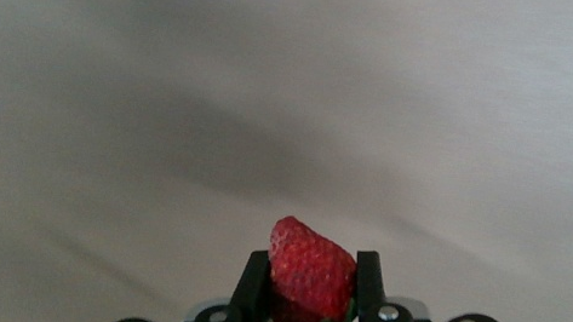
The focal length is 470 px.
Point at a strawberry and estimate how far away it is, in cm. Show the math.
Position in the image: (311, 270)
Opposite edges: (271, 281), (354, 281)
Span in pixels = 354 − 271 = 83 px
True span ≈ 2.4 cm
Depth = focal length × true span ÷ span in pixels = 470 × 2.4 ÷ 83 = 13.6 cm
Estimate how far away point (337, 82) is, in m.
0.224
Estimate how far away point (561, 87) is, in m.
0.209
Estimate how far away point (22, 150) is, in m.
0.254
